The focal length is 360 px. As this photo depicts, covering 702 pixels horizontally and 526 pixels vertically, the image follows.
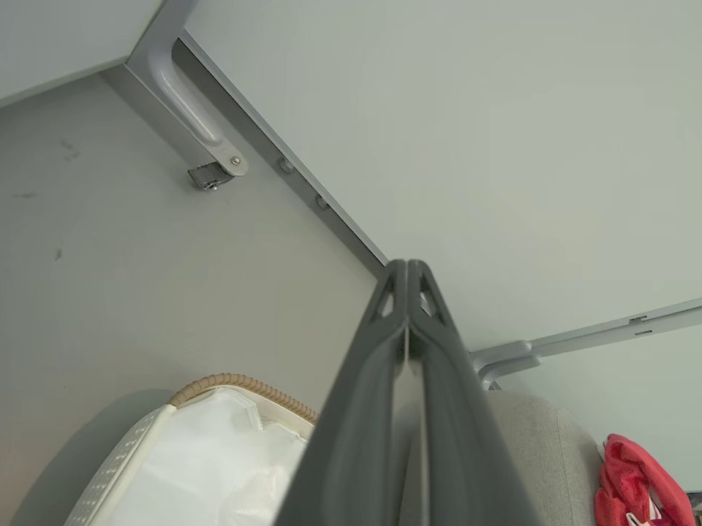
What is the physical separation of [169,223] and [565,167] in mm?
624

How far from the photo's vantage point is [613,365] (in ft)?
2.670

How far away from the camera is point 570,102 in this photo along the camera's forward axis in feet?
1.549

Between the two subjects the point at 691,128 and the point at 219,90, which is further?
the point at 219,90

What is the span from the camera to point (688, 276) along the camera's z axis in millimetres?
597

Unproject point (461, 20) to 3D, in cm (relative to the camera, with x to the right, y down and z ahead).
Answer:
(14.9, -33.2, 45.1)

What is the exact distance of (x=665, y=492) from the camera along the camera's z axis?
17.15 inches

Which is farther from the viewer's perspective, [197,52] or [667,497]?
[197,52]

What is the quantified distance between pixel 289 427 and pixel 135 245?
31.3cm

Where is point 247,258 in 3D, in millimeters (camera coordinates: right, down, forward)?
(-170, -8, 624)

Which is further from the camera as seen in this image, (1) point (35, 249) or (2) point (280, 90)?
(2) point (280, 90)

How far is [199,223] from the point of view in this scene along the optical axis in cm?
58.5

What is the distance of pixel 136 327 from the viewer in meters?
0.473

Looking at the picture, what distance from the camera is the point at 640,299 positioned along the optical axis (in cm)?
66.3

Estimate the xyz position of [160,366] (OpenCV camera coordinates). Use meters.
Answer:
(-0.237, 0.130, 0.477)

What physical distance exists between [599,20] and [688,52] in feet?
0.413

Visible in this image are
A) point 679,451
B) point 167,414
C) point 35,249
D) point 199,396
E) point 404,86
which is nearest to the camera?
point 167,414

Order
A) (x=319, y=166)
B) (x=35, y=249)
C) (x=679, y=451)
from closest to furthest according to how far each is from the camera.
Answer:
(x=35, y=249) → (x=319, y=166) → (x=679, y=451)

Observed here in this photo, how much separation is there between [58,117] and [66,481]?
0.434 metres

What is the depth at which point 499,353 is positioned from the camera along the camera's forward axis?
88.3cm

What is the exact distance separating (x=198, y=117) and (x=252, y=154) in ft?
0.597

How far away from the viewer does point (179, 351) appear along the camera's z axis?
1.638 ft

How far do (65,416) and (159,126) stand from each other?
1.379 ft
